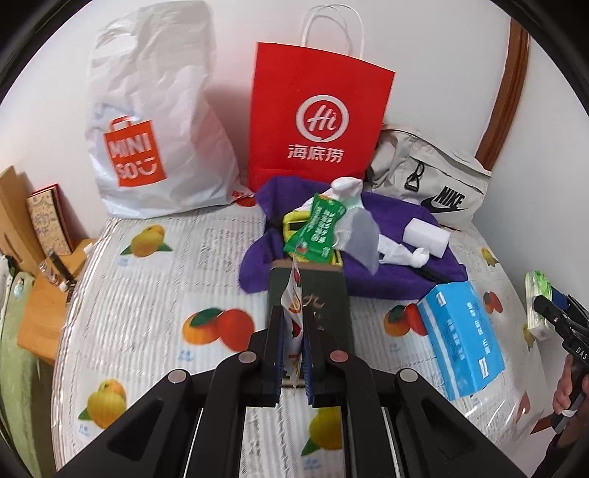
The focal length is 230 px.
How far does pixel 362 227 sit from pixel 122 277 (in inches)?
13.55

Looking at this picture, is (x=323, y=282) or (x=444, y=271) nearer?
(x=323, y=282)

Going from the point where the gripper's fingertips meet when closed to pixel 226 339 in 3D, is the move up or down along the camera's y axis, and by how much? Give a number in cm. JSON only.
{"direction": "down", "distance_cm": 5.7}

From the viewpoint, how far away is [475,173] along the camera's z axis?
0.375 metres

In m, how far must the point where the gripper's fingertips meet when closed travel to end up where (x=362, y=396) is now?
0.080

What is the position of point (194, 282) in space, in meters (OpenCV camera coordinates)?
(-0.120, 0.034, 0.267)

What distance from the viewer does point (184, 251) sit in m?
0.295

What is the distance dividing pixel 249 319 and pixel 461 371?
267mm

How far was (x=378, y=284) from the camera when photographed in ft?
0.889

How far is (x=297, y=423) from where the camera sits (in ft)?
0.583

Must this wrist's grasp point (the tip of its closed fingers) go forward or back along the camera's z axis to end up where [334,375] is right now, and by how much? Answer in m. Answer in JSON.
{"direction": "back", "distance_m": 0.061}

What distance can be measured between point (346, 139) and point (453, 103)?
16.07 inches

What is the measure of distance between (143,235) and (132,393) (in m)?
0.235

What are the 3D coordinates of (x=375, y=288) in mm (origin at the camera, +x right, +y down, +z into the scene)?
(110, 43, 276)

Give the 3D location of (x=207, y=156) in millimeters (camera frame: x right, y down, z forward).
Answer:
(-113, -137, 276)

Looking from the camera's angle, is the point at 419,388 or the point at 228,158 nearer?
the point at 419,388

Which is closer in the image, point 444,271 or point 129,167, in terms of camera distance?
point 129,167

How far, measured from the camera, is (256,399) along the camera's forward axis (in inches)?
2.43

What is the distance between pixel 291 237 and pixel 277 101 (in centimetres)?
21.0

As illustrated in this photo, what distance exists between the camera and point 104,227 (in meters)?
0.299

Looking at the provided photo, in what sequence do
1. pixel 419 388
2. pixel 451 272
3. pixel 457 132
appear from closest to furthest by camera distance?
1. pixel 419 388
2. pixel 451 272
3. pixel 457 132

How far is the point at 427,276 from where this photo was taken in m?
0.303

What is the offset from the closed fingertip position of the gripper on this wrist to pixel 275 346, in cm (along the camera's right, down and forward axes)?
(-0.5, 0.0, -4.9)

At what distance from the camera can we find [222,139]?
0.300 m

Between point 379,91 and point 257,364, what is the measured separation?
403 millimetres

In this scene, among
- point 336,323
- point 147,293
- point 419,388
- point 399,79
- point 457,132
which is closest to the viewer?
point 419,388

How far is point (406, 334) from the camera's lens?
0.259 metres
